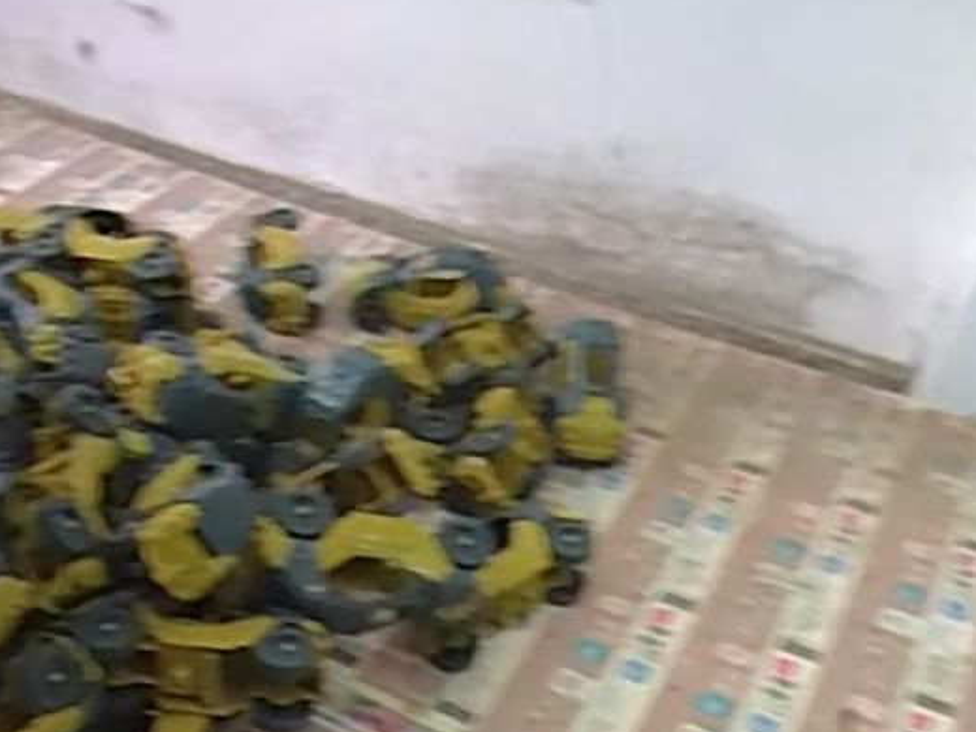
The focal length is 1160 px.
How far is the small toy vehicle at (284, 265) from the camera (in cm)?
124.4
